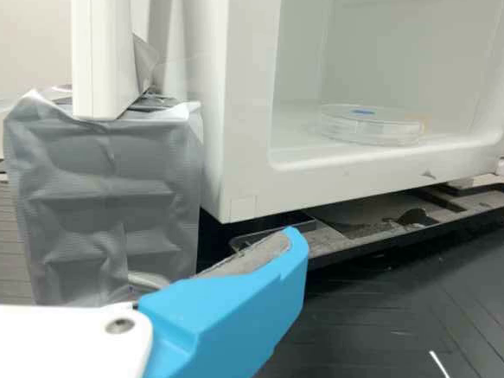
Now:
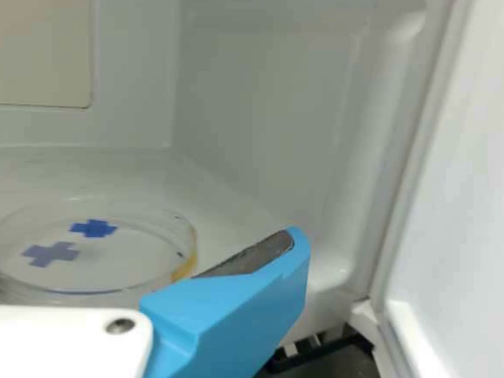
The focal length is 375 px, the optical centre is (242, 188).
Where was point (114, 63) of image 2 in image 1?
[290, 37]
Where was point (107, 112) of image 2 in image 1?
[283, 72]
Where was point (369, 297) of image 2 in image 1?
out of view
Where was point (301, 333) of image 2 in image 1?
[472, 172]
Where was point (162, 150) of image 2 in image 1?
[316, 98]
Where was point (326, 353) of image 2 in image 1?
[483, 190]
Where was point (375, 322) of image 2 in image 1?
out of view
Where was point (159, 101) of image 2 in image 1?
[315, 63]
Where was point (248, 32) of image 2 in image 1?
[406, 2]
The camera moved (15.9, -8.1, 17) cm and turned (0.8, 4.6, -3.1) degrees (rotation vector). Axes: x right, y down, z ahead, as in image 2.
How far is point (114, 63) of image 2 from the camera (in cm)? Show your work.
In image 1: (290, 37)
Lens distortion: small
With the camera's turn undone = (290, 37) rotated by (-0.8, -4.6, 3.1) degrees = (267, 46)
Parallax in x = 267 - 114 = 153 px
Pixels from centre = 267 - 242 = 25 px
Depth = (focal length * move right - pixels from centre * move ahead) / parallax = (375 * 15.9 - 25 * 17) / 153 = (5962.5 - 425) / 153 = 5537.5 / 153 = 36.2 cm
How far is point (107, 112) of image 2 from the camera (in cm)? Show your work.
In image 1: (283, 72)
Lens distortion: small
With the camera's turn undone = (283, 72) rotated by (-0.8, -4.6, 3.1) degrees = (259, 80)
Parallax in x = 259 - 107 = 152 px
Pixels from centre = 259 - 242 = 17 px
Depth = (focal length * move right - pixels from centre * move ahead) / parallax = (375 * 15.9 - 17 * 17) / 152 = (5962.5 - 289) / 152 = 5673.5 / 152 = 37.3 cm
